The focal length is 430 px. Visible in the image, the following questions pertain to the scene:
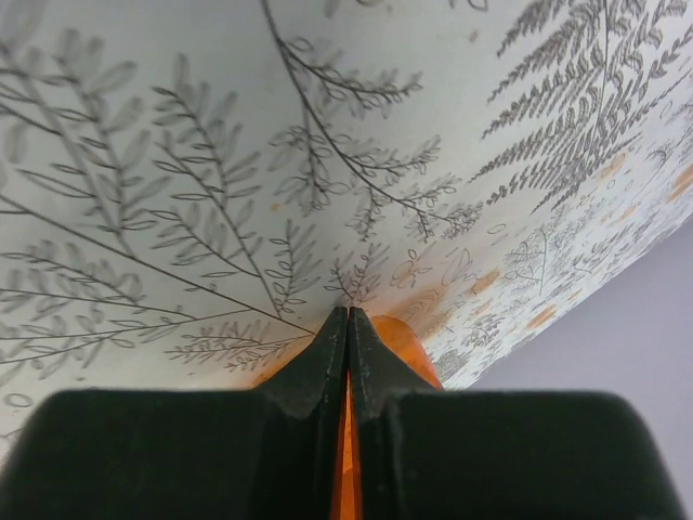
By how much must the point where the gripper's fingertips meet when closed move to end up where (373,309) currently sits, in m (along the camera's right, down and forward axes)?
(0.010, -0.002, 0.017)

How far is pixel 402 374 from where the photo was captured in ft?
0.28

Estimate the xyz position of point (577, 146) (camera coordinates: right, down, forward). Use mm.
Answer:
(86, -44, 159)

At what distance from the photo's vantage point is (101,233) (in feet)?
0.24

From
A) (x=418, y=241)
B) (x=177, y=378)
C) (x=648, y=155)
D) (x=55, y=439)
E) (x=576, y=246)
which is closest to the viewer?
(x=55, y=439)

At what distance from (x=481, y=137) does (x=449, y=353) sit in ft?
0.73

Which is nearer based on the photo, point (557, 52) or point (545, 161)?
point (557, 52)

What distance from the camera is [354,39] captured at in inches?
2.83

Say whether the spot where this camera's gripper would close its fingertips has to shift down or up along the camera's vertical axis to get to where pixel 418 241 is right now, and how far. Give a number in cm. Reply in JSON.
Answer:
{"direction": "up", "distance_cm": 2.7}

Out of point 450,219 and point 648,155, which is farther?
point 648,155

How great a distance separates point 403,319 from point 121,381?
4.71 inches

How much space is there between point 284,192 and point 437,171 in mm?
48

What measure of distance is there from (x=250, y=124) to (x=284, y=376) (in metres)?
0.05

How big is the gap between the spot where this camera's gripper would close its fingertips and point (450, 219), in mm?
50

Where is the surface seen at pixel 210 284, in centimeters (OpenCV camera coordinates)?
(-3.3, 0.5, 9.9)

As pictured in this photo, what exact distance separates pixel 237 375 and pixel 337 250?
0.194 feet

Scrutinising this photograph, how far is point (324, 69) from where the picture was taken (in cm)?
7.3

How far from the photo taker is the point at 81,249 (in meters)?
0.07

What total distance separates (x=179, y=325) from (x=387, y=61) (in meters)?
0.08

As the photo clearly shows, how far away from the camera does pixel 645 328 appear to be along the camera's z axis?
1.706 ft

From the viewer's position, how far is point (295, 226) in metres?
0.10

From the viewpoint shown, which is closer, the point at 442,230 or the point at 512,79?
the point at 512,79

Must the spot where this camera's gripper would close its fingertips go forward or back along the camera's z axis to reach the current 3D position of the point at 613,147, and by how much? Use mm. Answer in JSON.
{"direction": "forward", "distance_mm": 31}

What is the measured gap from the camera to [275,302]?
0.12m

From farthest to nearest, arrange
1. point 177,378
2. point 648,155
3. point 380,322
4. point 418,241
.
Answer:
1. point 648,155
2. point 380,322
3. point 418,241
4. point 177,378

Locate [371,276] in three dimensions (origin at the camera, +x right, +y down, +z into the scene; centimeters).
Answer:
(0.7, 0.4, 14.4)

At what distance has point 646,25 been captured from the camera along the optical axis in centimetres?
12.1
